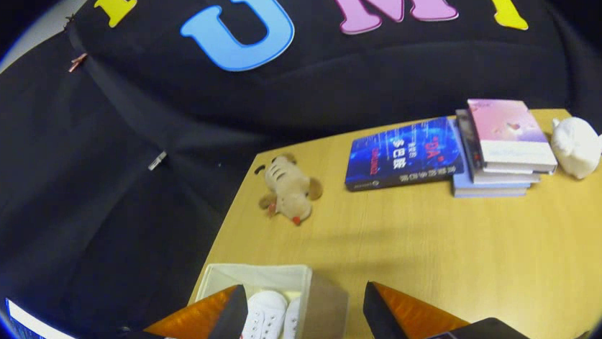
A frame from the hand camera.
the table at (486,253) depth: 11.2 inches
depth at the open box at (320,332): 9.2 inches
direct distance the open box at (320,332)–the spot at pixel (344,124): 27.7 inches
